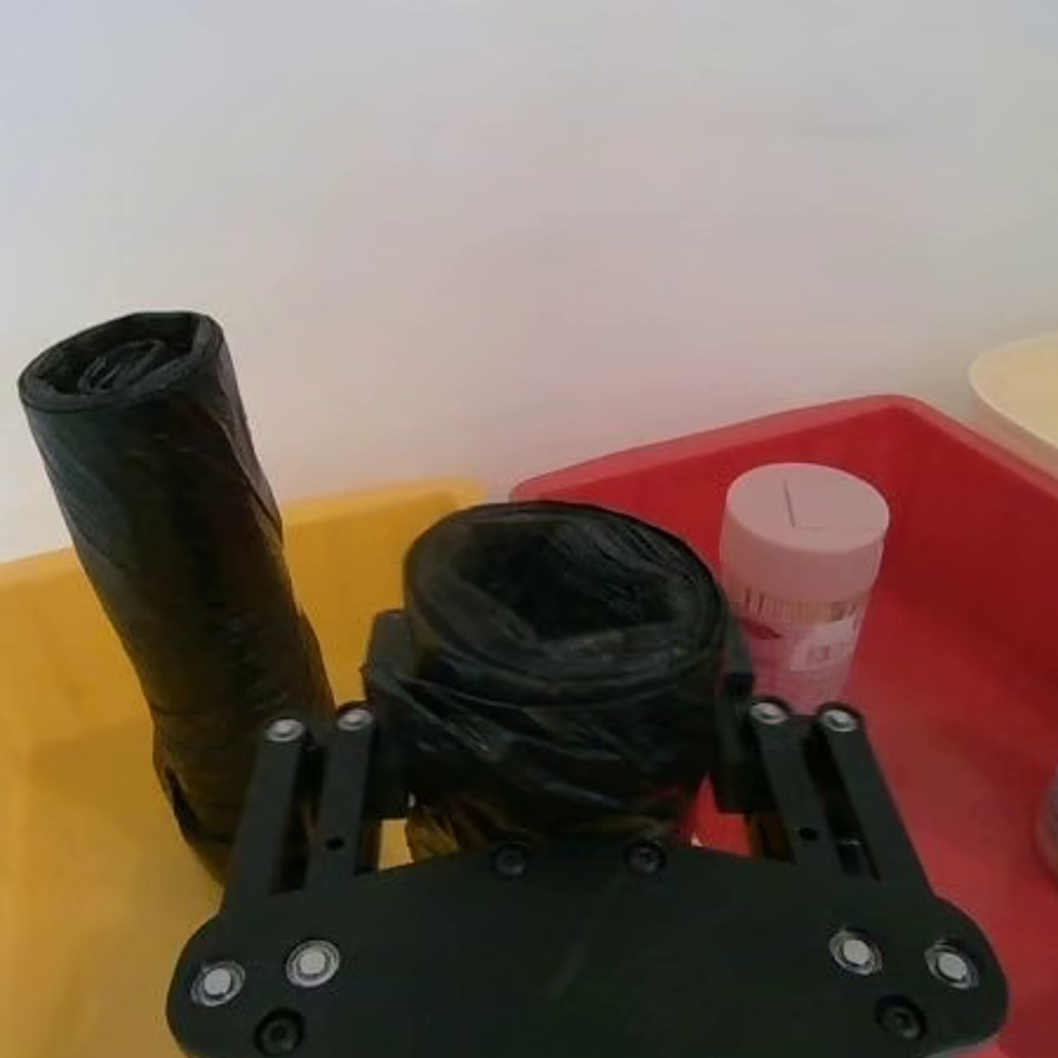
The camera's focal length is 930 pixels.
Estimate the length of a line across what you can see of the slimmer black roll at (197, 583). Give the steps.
True span ≈ 3.9 cm
Endpoints: (109, 613), (283, 555)
Span in the image = √((283 - 109)² + (613 - 555)²) = 183 px
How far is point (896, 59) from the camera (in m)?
0.356
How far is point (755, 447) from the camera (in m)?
0.357
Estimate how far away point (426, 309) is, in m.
0.353
